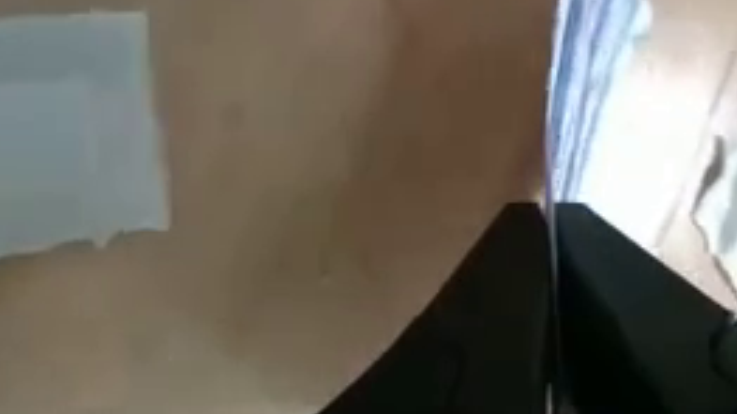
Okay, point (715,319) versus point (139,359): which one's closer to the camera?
It looks like point (715,319) is nearer.
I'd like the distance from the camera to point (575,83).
Looks like 134 mm.
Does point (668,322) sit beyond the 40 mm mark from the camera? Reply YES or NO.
YES.
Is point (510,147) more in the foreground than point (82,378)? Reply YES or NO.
NO.
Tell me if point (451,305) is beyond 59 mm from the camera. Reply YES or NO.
YES.
